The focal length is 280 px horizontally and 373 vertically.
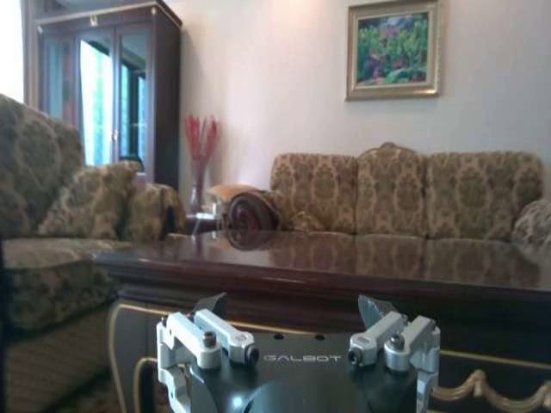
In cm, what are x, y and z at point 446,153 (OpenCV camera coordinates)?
(133.1, -32.2, 219.2)

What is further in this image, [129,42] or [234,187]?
[129,42]

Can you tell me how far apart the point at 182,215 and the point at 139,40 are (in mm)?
1865

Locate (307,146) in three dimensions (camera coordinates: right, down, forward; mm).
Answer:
(290, -449, 2725)

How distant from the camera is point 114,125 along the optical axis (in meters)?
2.842

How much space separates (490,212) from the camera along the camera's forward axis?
1.990m

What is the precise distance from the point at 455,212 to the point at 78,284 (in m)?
2.301

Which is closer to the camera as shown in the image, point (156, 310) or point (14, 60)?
point (156, 310)

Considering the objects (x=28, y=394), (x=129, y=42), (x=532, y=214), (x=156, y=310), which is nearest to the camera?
(x=156, y=310)

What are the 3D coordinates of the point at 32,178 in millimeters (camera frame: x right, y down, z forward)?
(-1259, -112, 1426)

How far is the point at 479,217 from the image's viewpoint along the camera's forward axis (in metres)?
2.002

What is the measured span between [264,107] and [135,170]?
158.3 cm

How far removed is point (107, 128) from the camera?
2.874m

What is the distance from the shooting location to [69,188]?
1.498 meters

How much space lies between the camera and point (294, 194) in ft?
7.861

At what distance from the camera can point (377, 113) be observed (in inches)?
100.84

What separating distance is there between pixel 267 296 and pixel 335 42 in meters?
2.530

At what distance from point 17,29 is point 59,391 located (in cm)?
346.7

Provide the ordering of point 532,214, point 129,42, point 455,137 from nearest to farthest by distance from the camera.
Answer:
point 532,214
point 455,137
point 129,42

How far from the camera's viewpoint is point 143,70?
2788 mm

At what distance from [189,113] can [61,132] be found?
1551 millimetres

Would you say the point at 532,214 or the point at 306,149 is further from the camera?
the point at 306,149

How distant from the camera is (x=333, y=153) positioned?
2.665 metres
